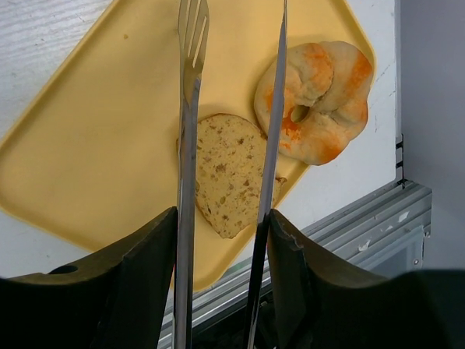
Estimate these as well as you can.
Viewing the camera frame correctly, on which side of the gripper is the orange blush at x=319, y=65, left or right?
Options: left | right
right
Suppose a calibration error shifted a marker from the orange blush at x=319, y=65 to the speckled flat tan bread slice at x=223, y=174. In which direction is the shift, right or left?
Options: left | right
left
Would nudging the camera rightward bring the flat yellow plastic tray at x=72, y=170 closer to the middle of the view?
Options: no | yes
no
